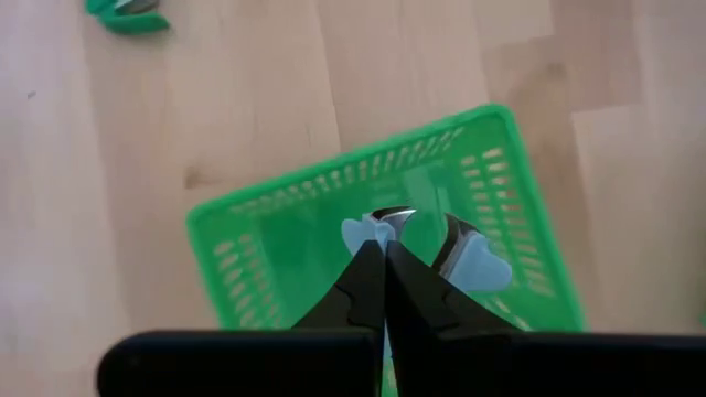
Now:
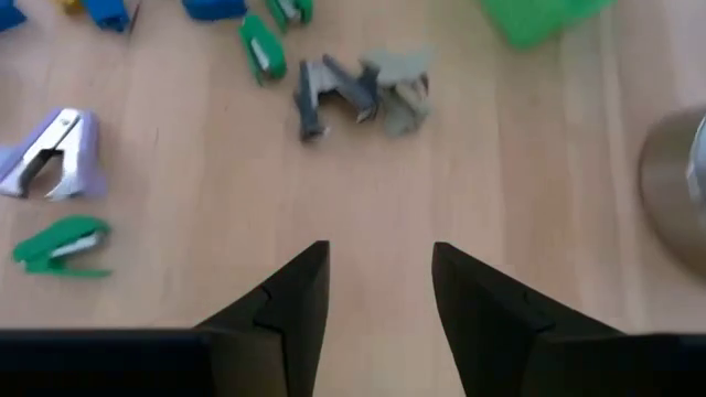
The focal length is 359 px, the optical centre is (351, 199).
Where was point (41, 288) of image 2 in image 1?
[115, 47]
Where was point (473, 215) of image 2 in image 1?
out of view
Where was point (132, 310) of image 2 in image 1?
[198, 52]
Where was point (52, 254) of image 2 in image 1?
[114, 2]
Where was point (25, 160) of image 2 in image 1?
out of view
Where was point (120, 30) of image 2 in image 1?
out of view
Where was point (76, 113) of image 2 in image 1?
out of view
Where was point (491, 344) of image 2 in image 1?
on the gripper
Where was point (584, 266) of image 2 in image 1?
out of view
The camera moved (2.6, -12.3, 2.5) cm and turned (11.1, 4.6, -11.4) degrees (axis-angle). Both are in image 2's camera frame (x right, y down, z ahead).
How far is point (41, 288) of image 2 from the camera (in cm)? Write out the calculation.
In image 1: (115, 47)
Lens distortion: small
Corrected for the turn = (115, 47) rotated by (-11.1, -4.6, 11.4) degrees = (119, 73)
Disparity in y = 73 - 288 = -215 px
Pixels from centre = 73 - 199 = -126 px
Depth = (focal length * move down - pixels from centre * move ahead) / disparity = (359 * (-12.3) - (-126) * 2.5) / (-215) = (-4415.7 - (-315)) / (-215) = -4100.7 / (-215) = 19.1 cm
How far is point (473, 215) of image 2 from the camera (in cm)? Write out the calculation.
In image 1: out of view, so can't triangulate
Depth ~ 22.5 cm
